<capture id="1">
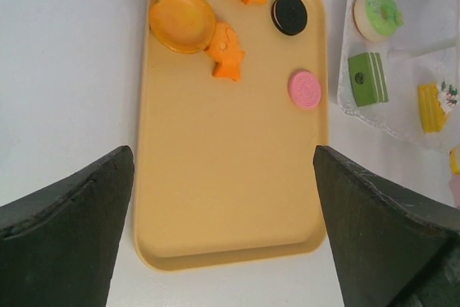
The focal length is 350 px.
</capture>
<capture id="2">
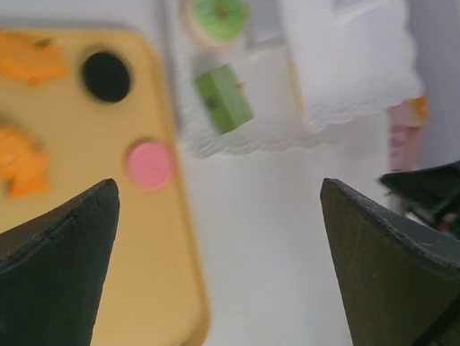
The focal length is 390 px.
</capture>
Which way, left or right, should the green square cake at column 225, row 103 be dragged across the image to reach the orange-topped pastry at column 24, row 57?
left

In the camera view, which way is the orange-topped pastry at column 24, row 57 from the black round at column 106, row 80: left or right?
left

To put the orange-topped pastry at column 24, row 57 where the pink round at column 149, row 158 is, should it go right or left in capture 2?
right

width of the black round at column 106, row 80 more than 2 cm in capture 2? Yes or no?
Yes

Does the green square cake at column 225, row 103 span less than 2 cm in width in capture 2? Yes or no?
No

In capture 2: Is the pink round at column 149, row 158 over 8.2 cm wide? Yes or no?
No

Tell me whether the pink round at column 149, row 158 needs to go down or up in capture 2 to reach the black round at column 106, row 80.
up

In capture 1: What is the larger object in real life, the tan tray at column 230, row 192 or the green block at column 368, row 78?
tan tray

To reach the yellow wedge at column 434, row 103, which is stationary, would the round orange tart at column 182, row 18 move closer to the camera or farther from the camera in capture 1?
farther

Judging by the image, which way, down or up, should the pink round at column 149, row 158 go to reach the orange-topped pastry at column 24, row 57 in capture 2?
up

